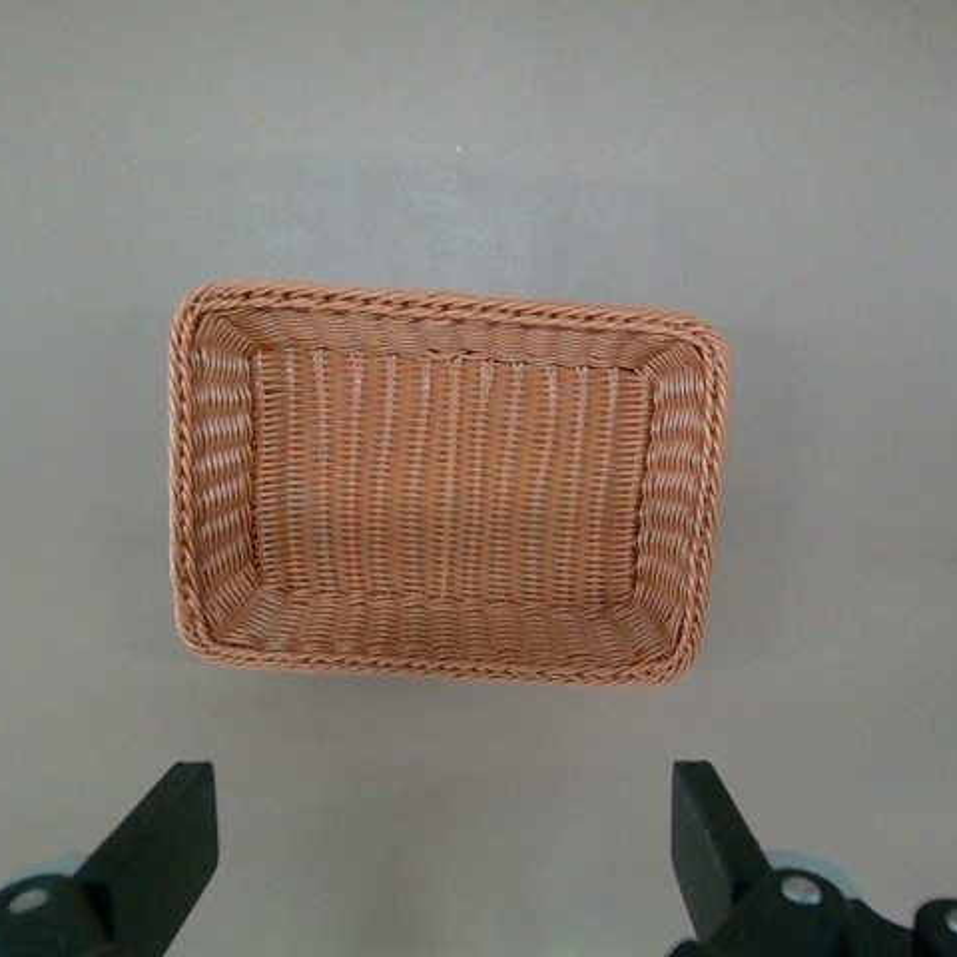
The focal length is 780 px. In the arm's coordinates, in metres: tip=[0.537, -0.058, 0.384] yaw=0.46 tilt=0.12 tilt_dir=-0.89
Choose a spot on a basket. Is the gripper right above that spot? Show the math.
Basket: at (429, 483)
Where the gripper would land: (464, 465)
Gap right in the picture ≈ -0.025 m
Gap up in the picture ≈ -0.012 m
Picture right, in the arm's axes = (cos(yaw), sin(yaw)) = (cos(0.46), sin(0.46)) = (0.896, 0.444)
Picture up, in the arm's axes = (-sin(yaw), cos(yaw)) = (-0.444, 0.896)
Move = gap right · picture right + gap up · picture up = -0.025 · (0.896, 0.444) + (-0.012) · (-0.444, 0.896) = (-0.017, -0.022) m
New position = tip + move = (0.537, -0.058) + (-0.017, -0.022) = (0.520, -0.080) m
Distance to move = √((-0.017)² + (-0.022)²) = 0.028 m
Lined up (within 0.02 m)? 0.028 ≥ 0.02, so no
